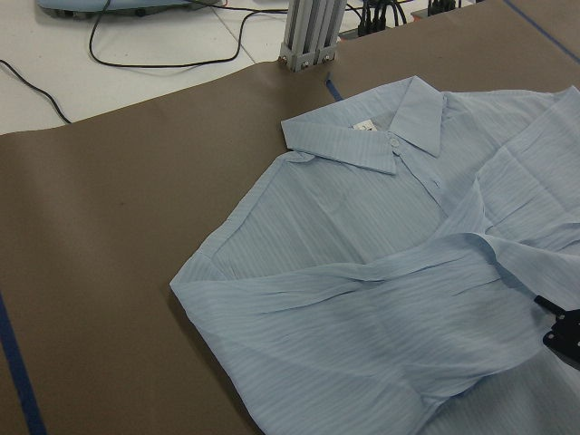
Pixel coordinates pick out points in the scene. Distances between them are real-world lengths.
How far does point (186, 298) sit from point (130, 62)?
45.0 centimetres

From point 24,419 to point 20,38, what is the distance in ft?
1.904

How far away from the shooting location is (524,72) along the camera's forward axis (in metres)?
0.596

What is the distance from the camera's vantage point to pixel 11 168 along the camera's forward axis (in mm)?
397

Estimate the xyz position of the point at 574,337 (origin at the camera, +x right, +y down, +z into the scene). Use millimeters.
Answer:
(210, 87, 311)

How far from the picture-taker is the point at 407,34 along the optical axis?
60.2cm

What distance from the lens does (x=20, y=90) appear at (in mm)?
584

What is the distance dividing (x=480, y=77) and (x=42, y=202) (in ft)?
1.819

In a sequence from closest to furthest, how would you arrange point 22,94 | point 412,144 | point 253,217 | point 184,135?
1. point 253,217
2. point 184,135
3. point 412,144
4. point 22,94

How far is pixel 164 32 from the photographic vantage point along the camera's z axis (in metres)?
0.688

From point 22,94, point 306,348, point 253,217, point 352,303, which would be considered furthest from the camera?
point 22,94

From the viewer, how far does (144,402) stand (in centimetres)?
31.3

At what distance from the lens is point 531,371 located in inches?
14.22

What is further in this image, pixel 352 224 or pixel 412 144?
pixel 412 144

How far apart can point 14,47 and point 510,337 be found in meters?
0.749

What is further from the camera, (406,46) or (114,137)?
(406,46)

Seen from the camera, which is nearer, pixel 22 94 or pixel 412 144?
pixel 412 144

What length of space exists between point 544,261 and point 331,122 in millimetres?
267

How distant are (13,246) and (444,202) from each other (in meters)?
0.415

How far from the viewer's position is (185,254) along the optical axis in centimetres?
38.0

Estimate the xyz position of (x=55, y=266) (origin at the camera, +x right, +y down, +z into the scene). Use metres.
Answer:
(-0.199, 0.040, 0.356)

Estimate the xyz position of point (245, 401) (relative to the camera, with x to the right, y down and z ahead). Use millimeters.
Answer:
(-35, 139, 323)

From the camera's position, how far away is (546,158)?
1.669 ft
